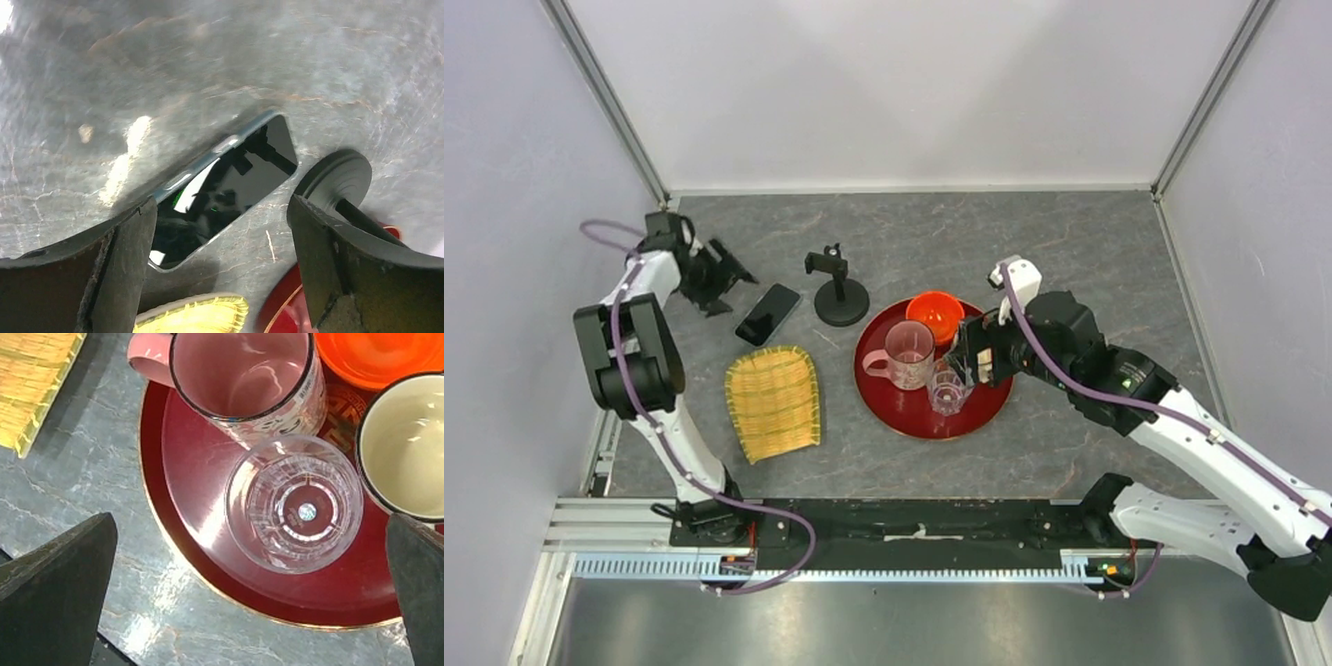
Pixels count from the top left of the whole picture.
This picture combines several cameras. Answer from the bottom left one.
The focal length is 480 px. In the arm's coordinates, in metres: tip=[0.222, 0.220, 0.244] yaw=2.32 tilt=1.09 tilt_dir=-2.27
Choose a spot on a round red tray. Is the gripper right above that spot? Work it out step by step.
Round red tray: at (195, 493)
Where the gripper would land: (318, 544)
Offset right in the image ≈ -0.101 m
Offset up in the image ≈ 0.043 m
Image right, in the arm's axes = (cos(yaw), sin(yaw)) = (cos(2.32), sin(2.32)) = (-0.681, 0.732)
Image up, in the arm's axes = (-sin(yaw), cos(yaw)) = (-0.732, -0.681)
Move = offset right * image right + offset up * image up = -0.101 * (-0.681, 0.732) + 0.043 * (-0.732, -0.681) = (0.037, -0.103) m
Target = tip + move = (0.222, 0.220) + (0.037, -0.103) = (0.259, 0.117) m
Distance to move = sqrt(0.037^2 + (-0.103)^2) = 0.109 m
Lined up (within 0.02 m)? 0.109 >= 0.02, so no
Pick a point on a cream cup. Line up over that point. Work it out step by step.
Cream cup: at (433, 445)
Where the gripper would land: (318, 544)
Offset right in the image ≈ 0.086 m
Offset up in the image ≈ 0.070 m
Image right, in the arm's axes = (cos(yaw), sin(yaw)) = (cos(2.32), sin(2.32)) = (-0.681, 0.732)
Image up, in the arm's axes = (-sin(yaw), cos(yaw)) = (-0.732, -0.681)
Move = offset right * image right + offset up * image up = 0.086 * (-0.681, 0.732) + 0.070 * (-0.732, -0.681) = (-0.110, 0.015) m
Target = tip + move = (0.222, 0.220) + (-0.110, 0.015) = (0.112, 0.235) m
Distance to move = sqrt((-0.110)^2 + 0.015^2) = 0.111 m
Lined up before moving (within 0.02 m)? 0.111 >= 0.02, so no
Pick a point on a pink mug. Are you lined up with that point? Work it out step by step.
Pink mug: at (240, 365)
Where the gripper would land: (318, 544)
Offset right in the image ≈ -0.052 m
Offset up in the image ≈ 0.136 m
Image right, in the arm's axes = (cos(yaw), sin(yaw)) = (cos(2.32), sin(2.32)) = (-0.681, 0.732)
Image up, in the arm's axes = (-sin(yaw), cos(yaw)) = (-0.732, -0.681)
Move = offset right * image right + offset up * image up = -0.052 * (-0.681, 0.732) + 0.136 * (-0.732, -0.681) = (-0.064, -0.131) m
Target = tip + move = (0.222, 0.220) + (-0.064, -0.131) = (0.158, 0.089) m
Distance to move = sqrt((-0.064)^2 + (-0.131)^2) = 0.146 m
Lined up (within 0.02 m)? 0.146 >= 0.02, so no
